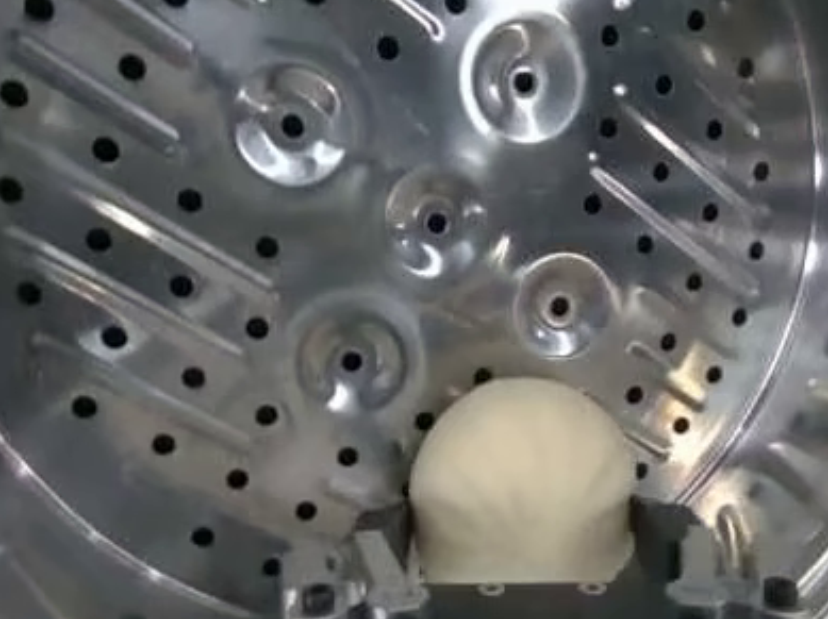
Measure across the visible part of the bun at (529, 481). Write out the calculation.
True size: about 7.5 cm
Edges: (409, 479), (635, 484)
Size in the image = sqrt((635 - 409)^2 + (484 - 479)^2) = 226 px
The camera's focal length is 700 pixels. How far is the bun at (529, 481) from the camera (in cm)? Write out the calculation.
Distance = focal length * true size / size in the image = 700 * 7.5 / 226 = 23.2 cm
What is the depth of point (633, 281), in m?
0.237
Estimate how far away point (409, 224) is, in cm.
21.5
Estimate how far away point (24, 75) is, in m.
0.177
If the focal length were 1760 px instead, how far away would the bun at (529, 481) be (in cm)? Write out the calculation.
Distance = focal length * true size / size in the image = 1760 * 7.5 / 226 = 58.4 cm
